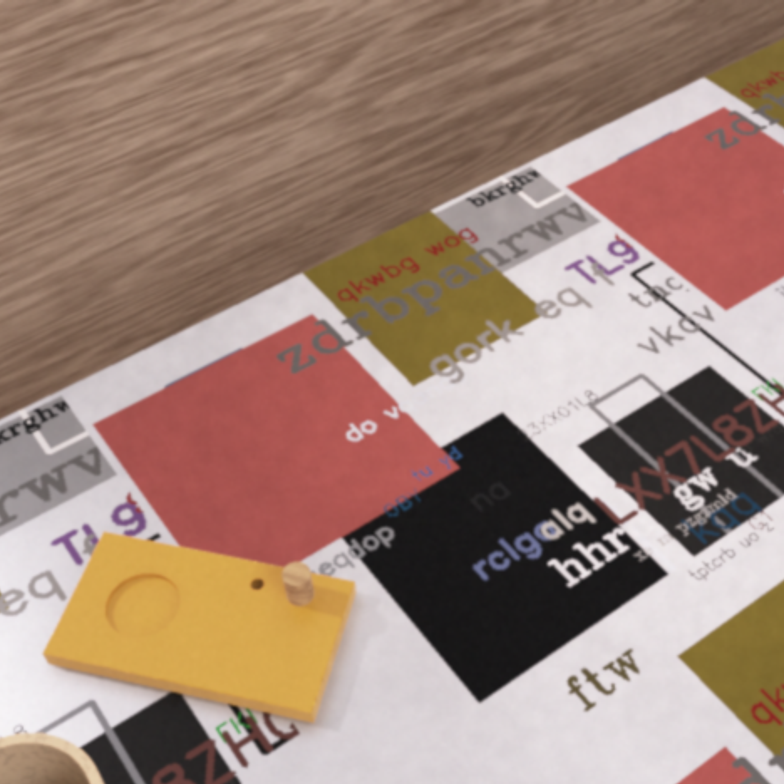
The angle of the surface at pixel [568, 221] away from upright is 90 deg.
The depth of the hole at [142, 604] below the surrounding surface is 0.3 centimetres.
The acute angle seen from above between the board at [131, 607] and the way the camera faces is 73 deg.
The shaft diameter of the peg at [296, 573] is 1.4 centimetres.
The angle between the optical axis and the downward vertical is 42 deg.
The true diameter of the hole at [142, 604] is 3.7 centimetres.
